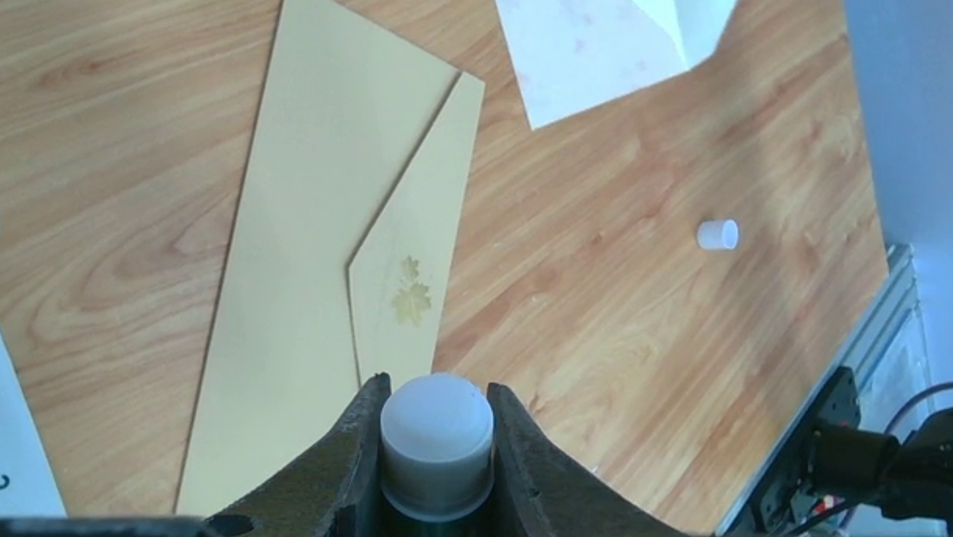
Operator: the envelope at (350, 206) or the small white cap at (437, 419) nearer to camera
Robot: the small white cap
